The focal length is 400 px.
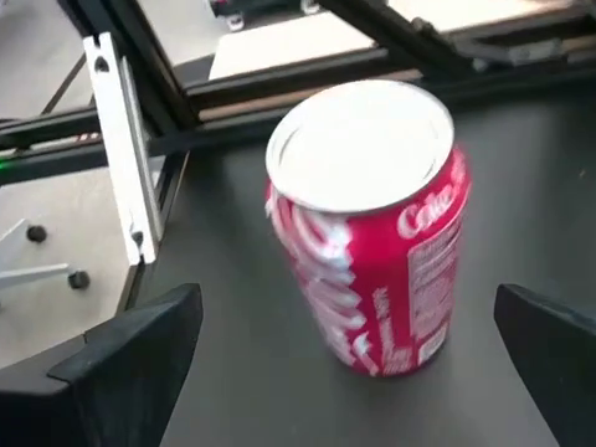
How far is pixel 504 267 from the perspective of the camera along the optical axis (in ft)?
0.707

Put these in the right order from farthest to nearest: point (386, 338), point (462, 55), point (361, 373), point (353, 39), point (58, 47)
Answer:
point (58, 47), point (353, 39), point (462, 55), point (361, 373), point (386, 338)

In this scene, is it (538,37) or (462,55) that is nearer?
(462,55)

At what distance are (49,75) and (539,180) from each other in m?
2.966

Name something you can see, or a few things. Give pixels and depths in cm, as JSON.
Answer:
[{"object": "can", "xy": [368, 224], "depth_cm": 10.6}]

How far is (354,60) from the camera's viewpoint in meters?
0.326

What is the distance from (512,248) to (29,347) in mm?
1540

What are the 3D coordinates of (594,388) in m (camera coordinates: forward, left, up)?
(0.072, -0.054, -0.030)

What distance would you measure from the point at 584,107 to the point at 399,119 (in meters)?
0.234

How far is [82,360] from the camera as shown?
6.3cm

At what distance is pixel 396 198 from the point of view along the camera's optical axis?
0.103 metres

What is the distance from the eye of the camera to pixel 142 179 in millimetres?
283

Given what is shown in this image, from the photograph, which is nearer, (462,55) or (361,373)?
(361,373)

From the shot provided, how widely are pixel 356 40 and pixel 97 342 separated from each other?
386 millimetres

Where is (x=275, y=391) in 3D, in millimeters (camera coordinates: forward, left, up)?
(206, 12, -86)

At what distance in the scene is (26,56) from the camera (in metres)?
2.795

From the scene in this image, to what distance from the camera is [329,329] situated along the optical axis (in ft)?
0.556

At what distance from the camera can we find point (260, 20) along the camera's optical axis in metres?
2.409
